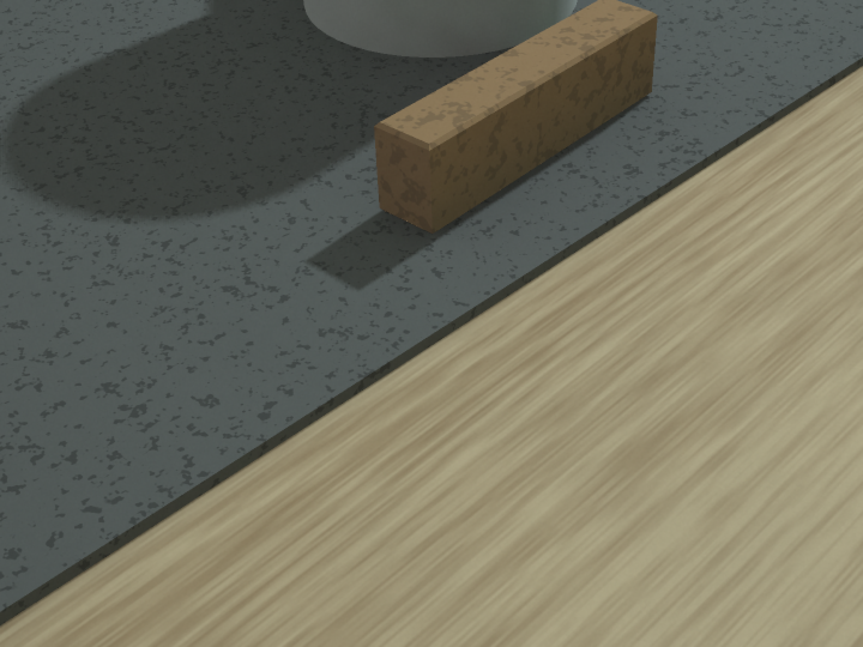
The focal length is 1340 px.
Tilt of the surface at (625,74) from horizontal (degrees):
90
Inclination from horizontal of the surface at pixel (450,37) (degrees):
88
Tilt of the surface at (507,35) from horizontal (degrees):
88
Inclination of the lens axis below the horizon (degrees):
38
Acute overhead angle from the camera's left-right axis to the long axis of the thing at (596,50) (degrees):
48
